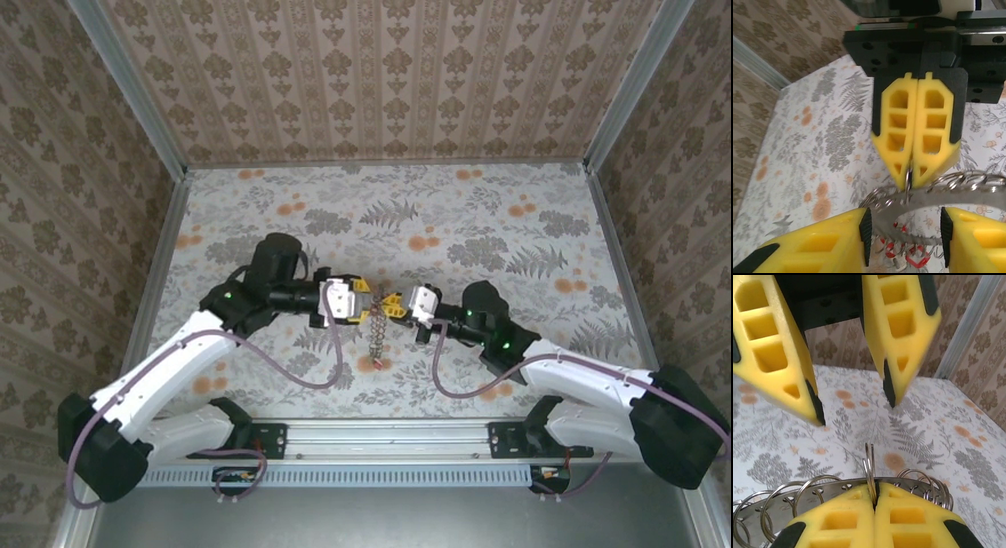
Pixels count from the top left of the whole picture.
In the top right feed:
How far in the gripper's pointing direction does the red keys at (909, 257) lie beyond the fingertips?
130 mm.

